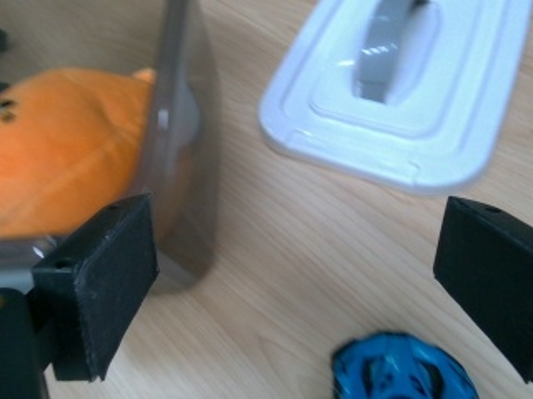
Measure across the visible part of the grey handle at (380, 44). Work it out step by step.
Real size ≈ 2.4 cm
Edges: (365, 39), (397, 51)
Size in the image = √((397 − 365)² + (51 − 39)²) = 34 px
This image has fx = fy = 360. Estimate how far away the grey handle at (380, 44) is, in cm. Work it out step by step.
Distance = focal length × real size / size in the image = 360 × 2.4 / 34 = 25.4 cm
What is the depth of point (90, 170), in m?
0.160
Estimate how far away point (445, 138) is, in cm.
24.7
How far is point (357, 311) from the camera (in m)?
0.213
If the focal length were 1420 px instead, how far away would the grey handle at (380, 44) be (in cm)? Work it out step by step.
Distance = focal length × real size / size in the image = 1420 × 2.4 / 34 = 100.2 cm
